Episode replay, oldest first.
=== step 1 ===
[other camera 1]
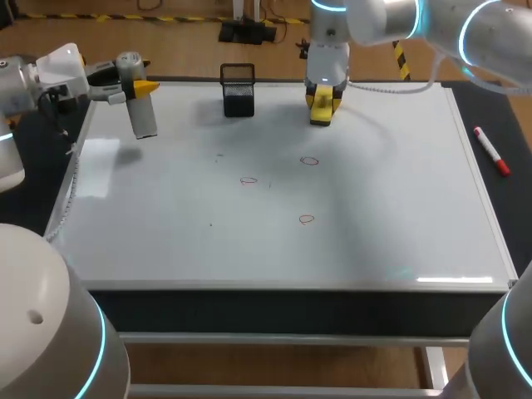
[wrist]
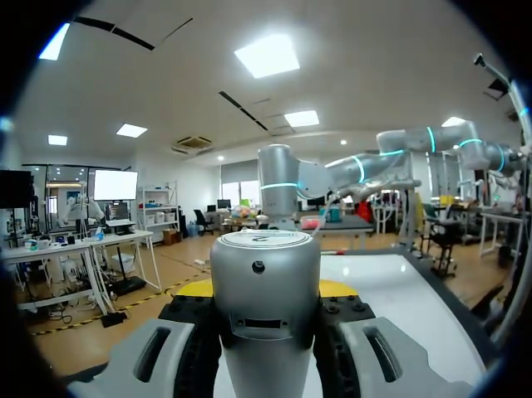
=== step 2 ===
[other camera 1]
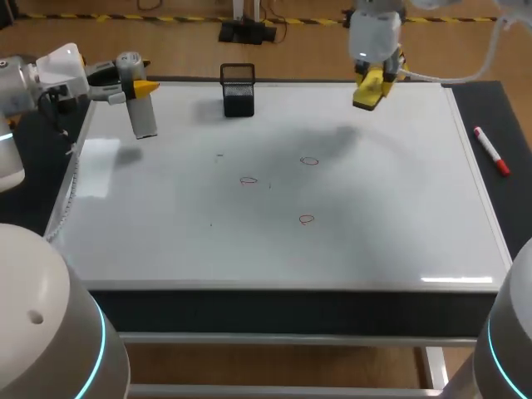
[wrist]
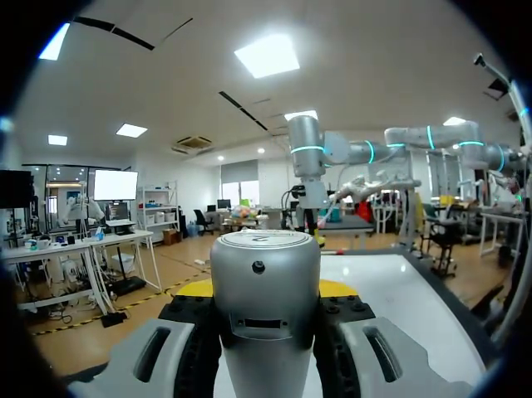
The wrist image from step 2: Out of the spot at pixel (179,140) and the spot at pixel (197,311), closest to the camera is the spot at pixel (197,311).
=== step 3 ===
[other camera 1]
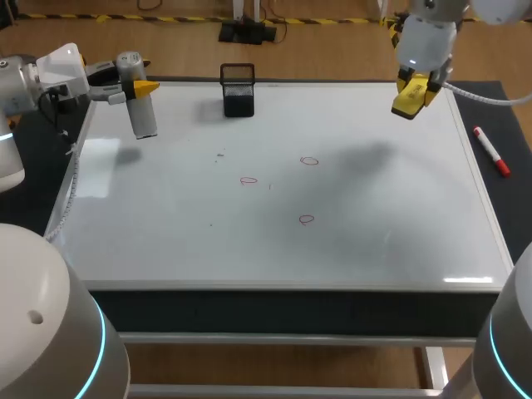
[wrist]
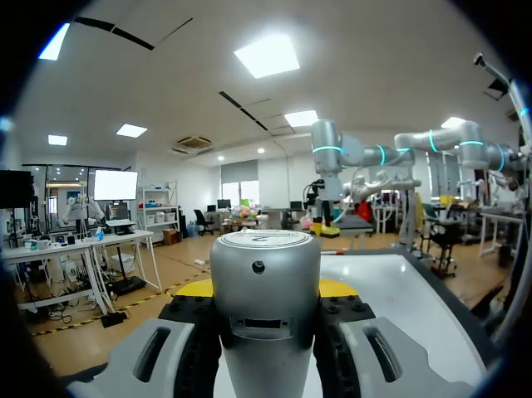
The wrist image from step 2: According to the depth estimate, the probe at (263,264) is 0.07 m from the camera.
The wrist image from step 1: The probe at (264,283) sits 0.06 m from the camera.
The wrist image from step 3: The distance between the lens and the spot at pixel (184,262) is 2.72 m.
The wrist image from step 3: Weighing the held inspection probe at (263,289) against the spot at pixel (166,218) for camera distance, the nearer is the held inspection probe at (263,289).
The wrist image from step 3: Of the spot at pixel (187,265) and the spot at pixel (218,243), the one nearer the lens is the spot at pixel (218,243).
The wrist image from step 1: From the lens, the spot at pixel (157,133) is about 2.95 m away.
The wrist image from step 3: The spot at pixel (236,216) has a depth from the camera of 2.45 m.
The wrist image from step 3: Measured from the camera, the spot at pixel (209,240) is 4.46 m away.
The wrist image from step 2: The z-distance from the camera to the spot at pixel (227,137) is 3.92 m.
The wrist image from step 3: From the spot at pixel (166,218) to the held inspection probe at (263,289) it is 4.98 m.
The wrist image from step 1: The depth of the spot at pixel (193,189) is 5.28 m.
